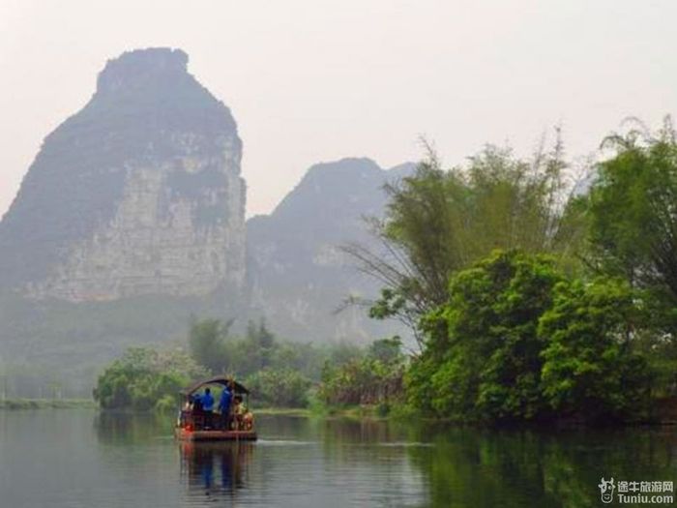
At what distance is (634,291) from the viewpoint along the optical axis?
102 feet

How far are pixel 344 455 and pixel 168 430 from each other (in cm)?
1657

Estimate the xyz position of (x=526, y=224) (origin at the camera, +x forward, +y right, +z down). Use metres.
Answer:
(36.62, 6.03, -0.93)

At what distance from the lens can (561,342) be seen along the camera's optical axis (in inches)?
1137

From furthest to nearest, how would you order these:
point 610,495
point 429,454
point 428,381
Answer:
point 428,381 > point 429,454 > point 610,495

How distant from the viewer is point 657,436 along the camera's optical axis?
2486cm

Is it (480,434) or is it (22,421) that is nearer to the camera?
(480,434)

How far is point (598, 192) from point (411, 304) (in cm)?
1163

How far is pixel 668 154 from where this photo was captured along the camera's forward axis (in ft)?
104

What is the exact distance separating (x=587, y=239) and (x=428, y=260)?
20.1 ft

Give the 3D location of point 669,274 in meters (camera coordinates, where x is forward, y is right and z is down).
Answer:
(32.38, 9.39, 0.58)

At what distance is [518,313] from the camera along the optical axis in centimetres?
3119

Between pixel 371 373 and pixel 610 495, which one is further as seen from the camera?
pixel 371 373

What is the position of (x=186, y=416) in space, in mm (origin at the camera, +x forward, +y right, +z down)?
(26953, -3593, 3833)

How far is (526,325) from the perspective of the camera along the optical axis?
100 ft

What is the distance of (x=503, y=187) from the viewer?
36344 mm

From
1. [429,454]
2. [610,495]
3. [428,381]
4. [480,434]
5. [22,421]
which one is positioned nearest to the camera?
[610,495]

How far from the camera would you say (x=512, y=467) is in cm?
1736

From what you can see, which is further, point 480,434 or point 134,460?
point 480,434

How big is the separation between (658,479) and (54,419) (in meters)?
41.2

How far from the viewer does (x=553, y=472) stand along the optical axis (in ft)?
53.7

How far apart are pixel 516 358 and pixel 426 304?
10.2 m

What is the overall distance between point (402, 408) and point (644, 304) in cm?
1277
